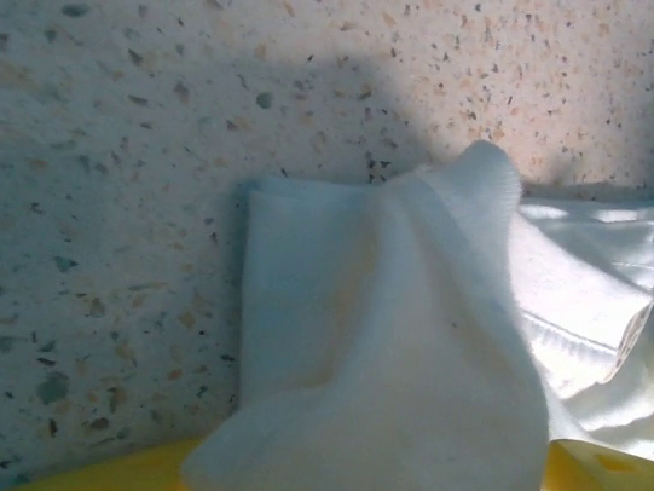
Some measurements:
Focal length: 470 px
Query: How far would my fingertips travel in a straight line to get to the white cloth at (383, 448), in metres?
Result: About 0.009 m straight-line.
